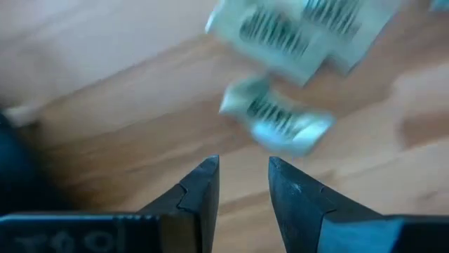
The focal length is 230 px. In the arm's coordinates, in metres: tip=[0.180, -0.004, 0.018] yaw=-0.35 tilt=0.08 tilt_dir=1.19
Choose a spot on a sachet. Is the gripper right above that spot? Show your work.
Sachet: at (281, 123)
Spot straight below the gripper: (242, 146)
Error right in the picture ≈ 0.022 m
Error up in the picture ≈ 0.015 m
Picture right, in the arm's axes = (cos(yaw), sin(yaw)) = (cos(-0.35), sin(-0.35)) = (0.939, -0.343)
Picture up, in the arm's axes = (-sin(yaw), cos(yaw)) = (0.343, 0.939)
Move = error right * picture right + error up * picture up = 0.022 * (0.939, -0.343) + 0.015 * (0.343, 0.939) = (0.026, 0.007) m
New position = tip + move = (0.180, -0.004) + (0.026, 0.007) = (0.206, 0.003) m
Length of the move = sqrt(0.026^2 + 0.007^2) = 0.027 m
Lined up (within 0.02 m)? 0.027 >= 0.02, so no
